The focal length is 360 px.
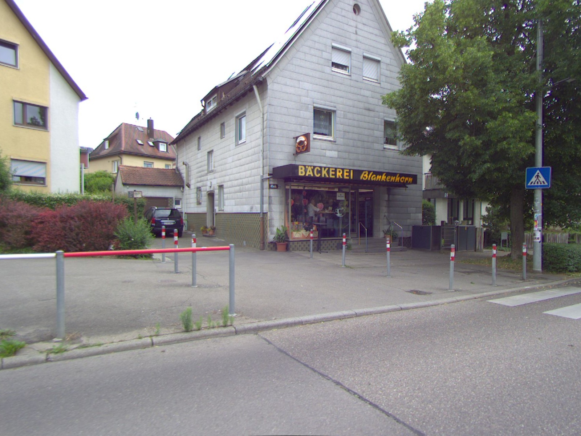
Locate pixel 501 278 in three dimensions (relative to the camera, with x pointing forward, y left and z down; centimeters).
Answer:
(918, -545, 150)

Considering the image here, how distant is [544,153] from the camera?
41.4 feet

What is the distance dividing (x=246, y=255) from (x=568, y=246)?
9643 millimetres

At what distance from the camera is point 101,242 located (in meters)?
10.5

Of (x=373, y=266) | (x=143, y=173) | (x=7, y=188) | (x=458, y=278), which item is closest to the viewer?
(x=458, y=278)

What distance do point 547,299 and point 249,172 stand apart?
35.5ft

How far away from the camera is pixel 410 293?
6.99 metres

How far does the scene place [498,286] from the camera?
795 cm

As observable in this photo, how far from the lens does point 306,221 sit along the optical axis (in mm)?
14784

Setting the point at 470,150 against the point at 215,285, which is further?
the point at 470,150

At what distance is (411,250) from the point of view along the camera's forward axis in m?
14.5

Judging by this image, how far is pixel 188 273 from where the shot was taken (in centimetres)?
799

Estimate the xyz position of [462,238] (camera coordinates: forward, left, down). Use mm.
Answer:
(18016, -8693, 991)

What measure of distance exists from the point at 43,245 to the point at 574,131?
1576cm

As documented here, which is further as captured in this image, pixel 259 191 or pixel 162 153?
pixel 162 153

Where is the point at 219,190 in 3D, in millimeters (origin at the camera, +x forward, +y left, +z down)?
(18367, 3618, -1341)

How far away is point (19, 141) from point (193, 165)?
850 centimetres

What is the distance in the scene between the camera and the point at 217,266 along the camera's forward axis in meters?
9.13

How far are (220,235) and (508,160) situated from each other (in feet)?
41.1

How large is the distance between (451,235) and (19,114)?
22.3 m

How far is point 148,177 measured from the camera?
2298 centimetres

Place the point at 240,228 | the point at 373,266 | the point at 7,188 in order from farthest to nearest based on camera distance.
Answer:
the point at 240,228 → the point at 7,188 → the point at 373,266

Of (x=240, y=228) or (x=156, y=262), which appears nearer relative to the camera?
(x=156, y=262)
